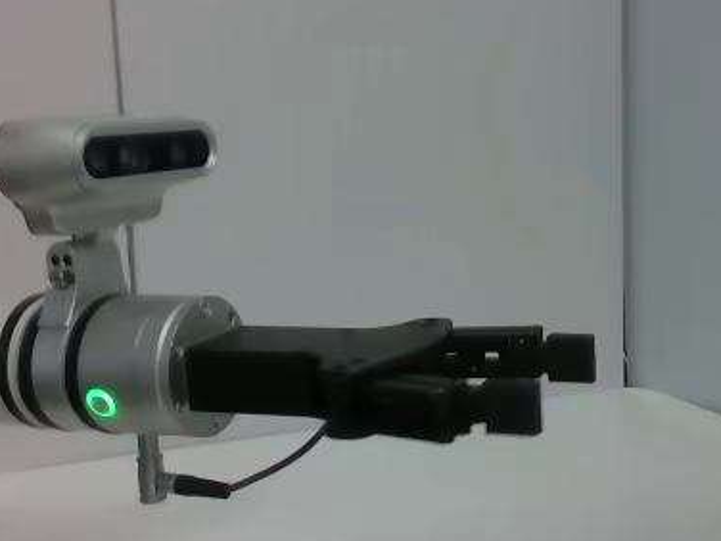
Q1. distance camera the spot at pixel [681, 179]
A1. 890 mm.

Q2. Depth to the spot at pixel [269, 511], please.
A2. 711 mm.

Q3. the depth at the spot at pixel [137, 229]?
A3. 831 mm.

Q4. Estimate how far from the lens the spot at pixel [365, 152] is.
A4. 874 mm.

